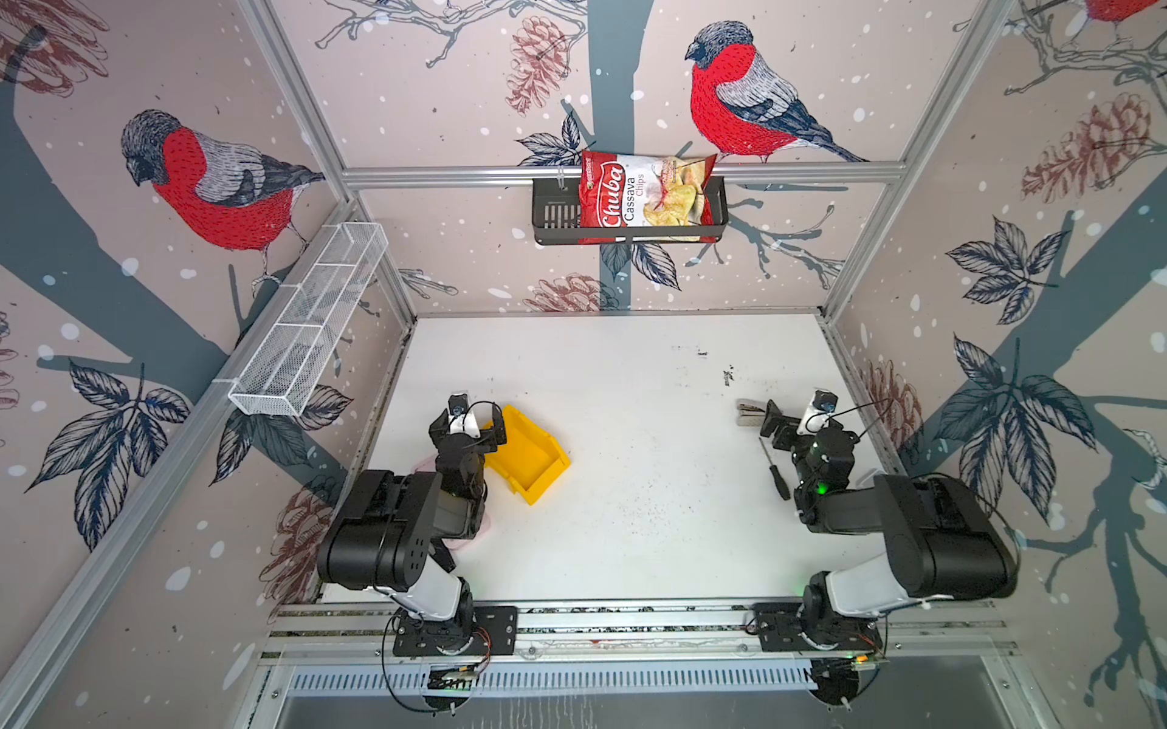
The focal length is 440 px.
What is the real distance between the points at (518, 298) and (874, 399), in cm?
95.7
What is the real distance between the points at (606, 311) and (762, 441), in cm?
54.9
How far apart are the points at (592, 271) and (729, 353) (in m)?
0.418
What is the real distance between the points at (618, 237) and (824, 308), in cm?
70.0
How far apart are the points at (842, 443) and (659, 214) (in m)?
0.536
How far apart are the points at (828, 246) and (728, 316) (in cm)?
30.7
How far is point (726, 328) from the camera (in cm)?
125.0
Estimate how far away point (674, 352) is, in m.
1.147
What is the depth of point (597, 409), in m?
1.033
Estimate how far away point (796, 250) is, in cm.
112.4
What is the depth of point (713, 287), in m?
1.230
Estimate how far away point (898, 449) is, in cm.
101.4
